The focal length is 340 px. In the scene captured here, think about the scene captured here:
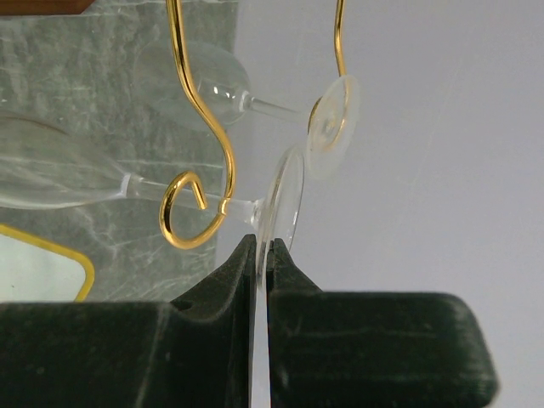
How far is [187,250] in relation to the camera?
568mm

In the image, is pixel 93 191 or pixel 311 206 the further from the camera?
pixel 311 206

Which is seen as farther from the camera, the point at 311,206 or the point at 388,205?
the point at 311,206

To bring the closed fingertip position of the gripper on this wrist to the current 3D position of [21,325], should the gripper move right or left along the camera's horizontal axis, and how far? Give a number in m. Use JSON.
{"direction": "left", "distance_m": 0.022}

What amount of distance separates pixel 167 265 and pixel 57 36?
35.1 centimetres

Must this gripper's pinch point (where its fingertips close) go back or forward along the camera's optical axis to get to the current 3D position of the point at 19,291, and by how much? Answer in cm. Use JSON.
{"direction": "forward", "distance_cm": 9.0}

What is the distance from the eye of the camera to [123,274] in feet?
1.56

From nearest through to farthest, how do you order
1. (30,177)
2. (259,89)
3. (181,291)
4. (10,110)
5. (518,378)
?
(30,177)
(10,110)
(518,378)
(259,89)
(181,291)

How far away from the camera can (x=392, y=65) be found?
1.184 feet

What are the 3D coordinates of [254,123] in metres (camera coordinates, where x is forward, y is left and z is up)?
(0.497, 0.035, 0.116)

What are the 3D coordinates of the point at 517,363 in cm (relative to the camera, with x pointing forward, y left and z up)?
(36.6, -26.4, -17.9)

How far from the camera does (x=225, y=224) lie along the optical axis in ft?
1.97

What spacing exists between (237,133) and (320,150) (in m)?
0.32

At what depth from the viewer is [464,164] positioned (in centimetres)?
34.6

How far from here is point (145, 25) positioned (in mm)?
360

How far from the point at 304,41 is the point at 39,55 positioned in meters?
0.28

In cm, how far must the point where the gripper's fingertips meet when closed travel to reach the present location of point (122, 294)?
11.6

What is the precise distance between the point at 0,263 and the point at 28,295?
0.03 m

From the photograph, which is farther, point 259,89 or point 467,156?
point 259,89

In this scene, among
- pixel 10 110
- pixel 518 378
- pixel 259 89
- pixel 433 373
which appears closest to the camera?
pixel 433 373

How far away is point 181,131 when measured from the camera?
458 mm

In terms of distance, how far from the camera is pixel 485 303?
0.37 meters

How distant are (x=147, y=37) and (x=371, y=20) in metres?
0.25

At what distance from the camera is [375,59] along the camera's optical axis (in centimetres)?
36.9

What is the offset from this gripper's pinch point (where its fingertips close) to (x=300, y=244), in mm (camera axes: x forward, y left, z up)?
(360, -37, -48)

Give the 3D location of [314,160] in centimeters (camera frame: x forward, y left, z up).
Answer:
(22.1, -2.4, 2.7)

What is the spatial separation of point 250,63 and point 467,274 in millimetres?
387
